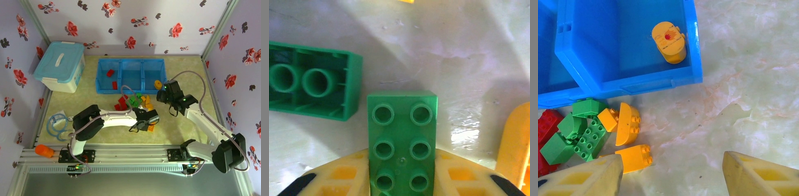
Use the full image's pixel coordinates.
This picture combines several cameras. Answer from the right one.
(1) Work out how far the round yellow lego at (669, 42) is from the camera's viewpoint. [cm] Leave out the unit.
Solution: 24.1
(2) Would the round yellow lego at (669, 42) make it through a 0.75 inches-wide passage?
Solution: nope
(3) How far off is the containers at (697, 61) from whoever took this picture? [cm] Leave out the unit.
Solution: 18.5
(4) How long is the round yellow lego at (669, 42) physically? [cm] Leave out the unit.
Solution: 7.0
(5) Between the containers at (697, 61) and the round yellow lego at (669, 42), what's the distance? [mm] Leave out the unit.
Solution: 77
